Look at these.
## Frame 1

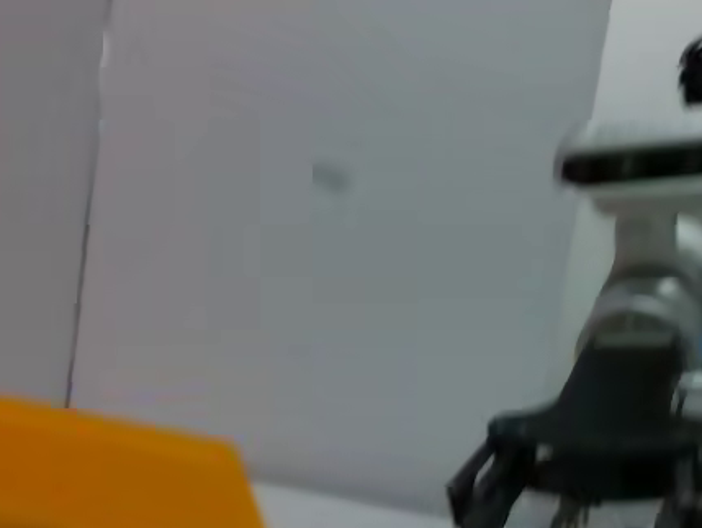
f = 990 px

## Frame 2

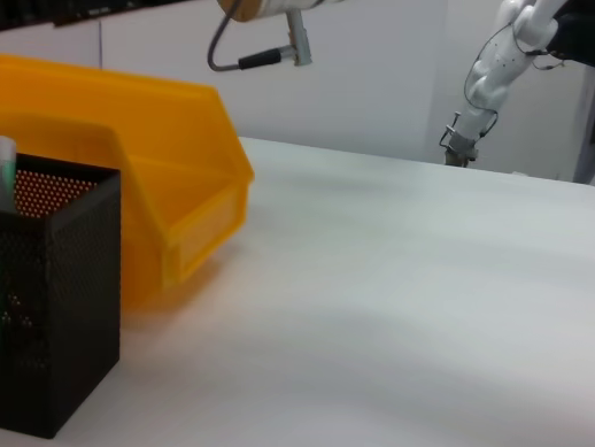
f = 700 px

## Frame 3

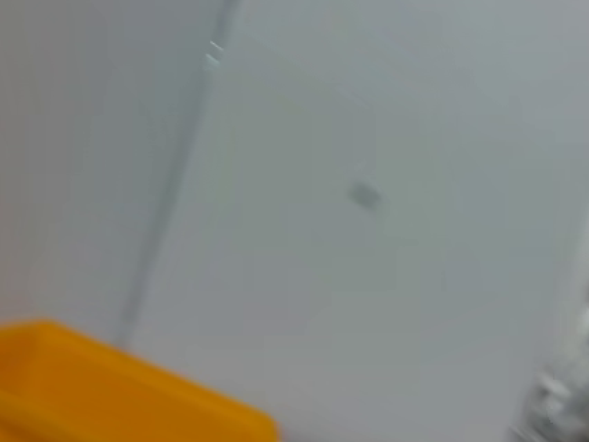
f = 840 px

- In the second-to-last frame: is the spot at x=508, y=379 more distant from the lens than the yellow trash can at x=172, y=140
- No
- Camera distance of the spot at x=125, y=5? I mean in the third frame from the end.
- The estimated depth of the spot at x=125, y=5 from the camera is 84.3cm.
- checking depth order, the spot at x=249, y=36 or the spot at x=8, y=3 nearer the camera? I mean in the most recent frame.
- From the camera's viewpoint, the closer of the spot at x=249, y=36 and the spot at x=8, y=3 is the spot at x=8, y=3.
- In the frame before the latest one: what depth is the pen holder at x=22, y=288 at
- The picture puts the pen holder at x=22, y=288 at a depth of 29.3cm.
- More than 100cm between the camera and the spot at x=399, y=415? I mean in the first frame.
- No
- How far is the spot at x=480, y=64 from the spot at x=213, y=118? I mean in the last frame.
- The real-world distance between the spot at x=480, y=64 and the spot at x=213, y=118 is approximately 27.3cm.
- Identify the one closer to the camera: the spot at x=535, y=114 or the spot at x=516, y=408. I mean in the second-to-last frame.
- Of the spot at x=535, y=114 and the spot at x=516, y=408, the one in front from the camera's view is the spot at x=516, y=408.
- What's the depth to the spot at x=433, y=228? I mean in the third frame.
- Relative to the camera, the spot at x=433, y=228 sits at a depth of 84.1cm.
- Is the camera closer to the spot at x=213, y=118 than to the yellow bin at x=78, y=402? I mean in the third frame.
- No
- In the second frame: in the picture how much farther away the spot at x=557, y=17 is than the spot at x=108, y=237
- The front-to-back separation from the spot at x=108, y=237 back to the spot at x=557, y=17 is 148.6cm.
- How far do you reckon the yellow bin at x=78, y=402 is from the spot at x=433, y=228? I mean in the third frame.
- The 3D distance between the yellow bin at x=78, y=402 and the spot at x=433, y=228 comes to 41.5cm.
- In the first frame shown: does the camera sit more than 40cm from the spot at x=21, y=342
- Yes
